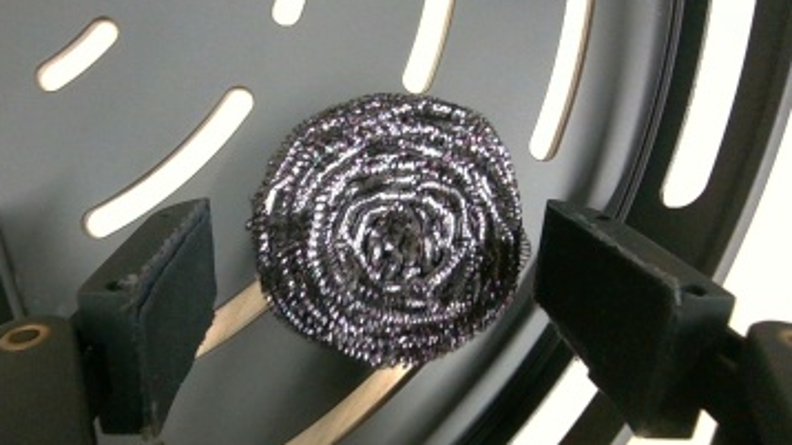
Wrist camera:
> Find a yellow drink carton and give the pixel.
I can't answer that: there isn't a yellow drink carton in the photo.
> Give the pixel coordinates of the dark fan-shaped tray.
(9, 23)
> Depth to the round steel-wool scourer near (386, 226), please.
9.2 cm
